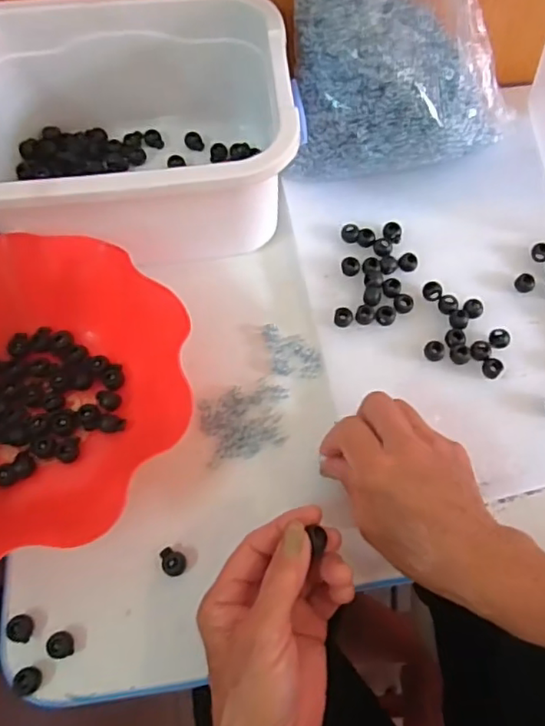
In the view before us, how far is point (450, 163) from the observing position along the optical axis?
1.728 ft

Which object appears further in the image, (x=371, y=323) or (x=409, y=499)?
(x=371, y=323)

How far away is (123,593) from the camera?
39.8 centimetres

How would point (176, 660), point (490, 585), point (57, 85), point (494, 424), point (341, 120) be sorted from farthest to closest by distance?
point (57, 85)
point (341, 120)
point (494, 424)
point (176, 660)
point (490, 585)

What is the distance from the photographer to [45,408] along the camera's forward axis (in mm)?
449

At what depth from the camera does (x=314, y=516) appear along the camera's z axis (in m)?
0.353

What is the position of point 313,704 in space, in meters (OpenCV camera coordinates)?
(0.024, 0.189, 0.327)

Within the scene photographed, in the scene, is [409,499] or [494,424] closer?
[409,499]

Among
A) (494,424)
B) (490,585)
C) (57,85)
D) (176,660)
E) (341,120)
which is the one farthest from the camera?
(57,85)

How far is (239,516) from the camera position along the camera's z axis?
0.415m

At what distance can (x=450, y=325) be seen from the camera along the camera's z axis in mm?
448

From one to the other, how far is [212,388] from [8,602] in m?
0.192

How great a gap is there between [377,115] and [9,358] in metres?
0.340

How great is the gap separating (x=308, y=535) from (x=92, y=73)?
42.1cm

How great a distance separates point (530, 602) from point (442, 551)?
52 millimetres

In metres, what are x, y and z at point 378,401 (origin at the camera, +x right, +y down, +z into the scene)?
(0.070, 0.026, 0.380)

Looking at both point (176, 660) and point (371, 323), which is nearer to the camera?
point (176, 660)

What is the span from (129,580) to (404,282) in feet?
0.971

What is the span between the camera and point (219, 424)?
43.8 centimetres

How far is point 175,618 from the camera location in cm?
38.8

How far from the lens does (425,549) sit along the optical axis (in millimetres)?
329

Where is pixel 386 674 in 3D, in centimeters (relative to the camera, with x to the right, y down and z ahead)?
(18.4, 49.8, 93.0)

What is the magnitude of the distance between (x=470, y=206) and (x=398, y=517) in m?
0.298
